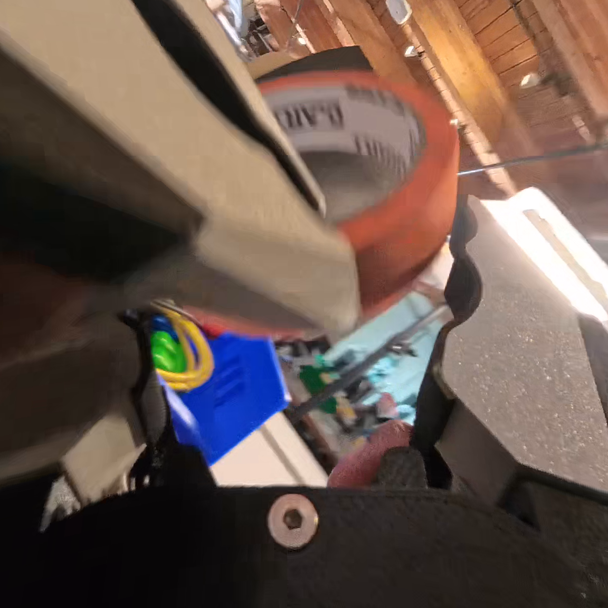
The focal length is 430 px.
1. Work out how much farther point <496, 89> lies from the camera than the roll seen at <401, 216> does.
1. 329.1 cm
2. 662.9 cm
1. 329.1 cm
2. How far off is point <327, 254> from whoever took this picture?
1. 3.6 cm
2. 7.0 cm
2. 7.0 cm
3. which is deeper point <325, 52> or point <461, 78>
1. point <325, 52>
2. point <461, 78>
2. point <461, 78>
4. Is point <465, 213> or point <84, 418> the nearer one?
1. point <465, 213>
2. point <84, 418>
2. point <84, 418>
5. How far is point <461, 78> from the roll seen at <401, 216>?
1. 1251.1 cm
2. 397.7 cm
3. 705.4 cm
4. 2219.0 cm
2. 397.7 cm
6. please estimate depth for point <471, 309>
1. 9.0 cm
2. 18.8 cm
1. 9.0 cm
